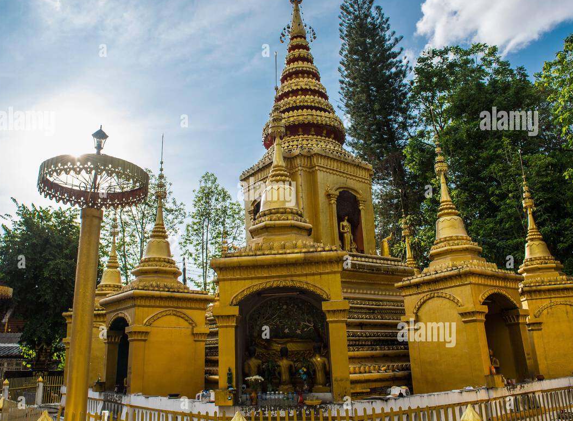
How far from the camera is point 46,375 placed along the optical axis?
2151cm

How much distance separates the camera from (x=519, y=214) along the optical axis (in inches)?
857

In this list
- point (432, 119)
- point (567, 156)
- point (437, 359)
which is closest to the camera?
point (437, 359)

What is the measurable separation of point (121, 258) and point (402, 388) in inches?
889

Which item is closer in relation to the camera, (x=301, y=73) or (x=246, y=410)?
(x=246, y=410)

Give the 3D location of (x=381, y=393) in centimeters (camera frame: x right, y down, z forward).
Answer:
(216, 419, 1088)

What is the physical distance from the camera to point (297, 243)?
9.71 metres

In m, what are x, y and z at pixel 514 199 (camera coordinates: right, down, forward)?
(10.30, -0.48, 21.89)

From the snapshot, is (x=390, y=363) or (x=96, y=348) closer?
(x=390, y=363)

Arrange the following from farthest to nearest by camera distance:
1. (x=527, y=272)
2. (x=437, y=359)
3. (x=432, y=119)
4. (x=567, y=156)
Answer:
1. (x=432, y=119)
2. (x=567, y=156)
3. (x=527, y=272)
4. (x=437, y=359)

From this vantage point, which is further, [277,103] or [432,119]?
[432,119]

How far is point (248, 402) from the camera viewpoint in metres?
9.00

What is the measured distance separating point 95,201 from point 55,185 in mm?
740

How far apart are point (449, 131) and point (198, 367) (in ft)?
64.5

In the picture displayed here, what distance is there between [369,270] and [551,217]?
11.4 metres

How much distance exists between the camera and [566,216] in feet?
71.9

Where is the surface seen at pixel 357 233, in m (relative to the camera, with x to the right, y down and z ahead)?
(2.59, 0.83, 17.38)

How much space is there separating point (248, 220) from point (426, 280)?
7.89m

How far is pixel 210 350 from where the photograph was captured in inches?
568

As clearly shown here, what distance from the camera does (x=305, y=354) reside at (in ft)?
32.8

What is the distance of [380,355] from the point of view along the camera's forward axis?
12.0 metres

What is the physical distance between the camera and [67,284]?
2541cm

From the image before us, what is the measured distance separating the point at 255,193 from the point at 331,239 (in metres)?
3.72
